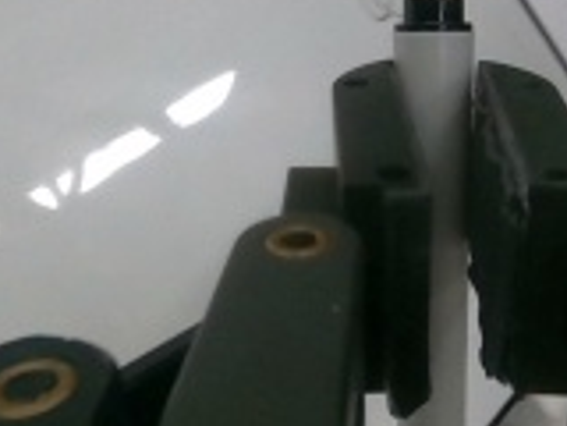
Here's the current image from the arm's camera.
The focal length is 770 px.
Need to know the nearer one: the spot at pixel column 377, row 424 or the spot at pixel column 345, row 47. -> The spot at pixel column 377, row 424.
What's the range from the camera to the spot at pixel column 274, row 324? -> About 0.068 meters.
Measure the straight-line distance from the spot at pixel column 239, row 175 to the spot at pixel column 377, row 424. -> About 0.085 meters.
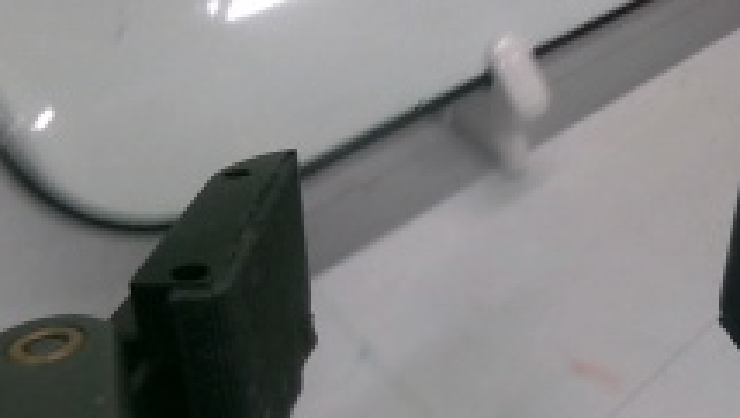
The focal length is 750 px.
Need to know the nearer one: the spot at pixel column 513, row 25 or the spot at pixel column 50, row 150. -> The spot at pixel column 50, row 150.
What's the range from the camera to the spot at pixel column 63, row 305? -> About 0.185 meters.
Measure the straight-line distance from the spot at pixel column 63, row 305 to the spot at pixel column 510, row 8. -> About 0.135 meters.
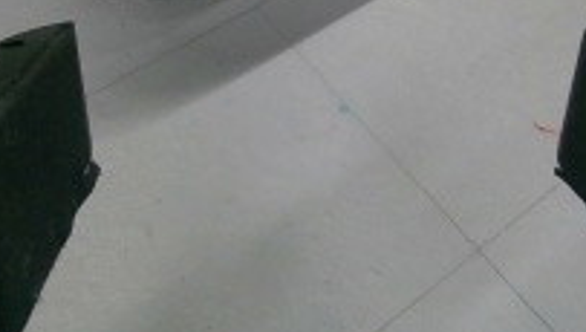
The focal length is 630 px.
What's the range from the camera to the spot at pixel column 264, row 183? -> About 0.156 meters.
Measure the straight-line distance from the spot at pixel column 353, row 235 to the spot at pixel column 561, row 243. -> About 0.050 meters.
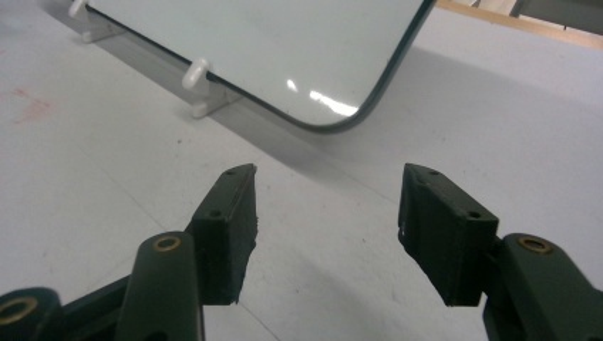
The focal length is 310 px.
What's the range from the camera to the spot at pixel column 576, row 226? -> About 0.167 meters.
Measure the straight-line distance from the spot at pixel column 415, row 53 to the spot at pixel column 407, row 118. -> About 0.106 meters.
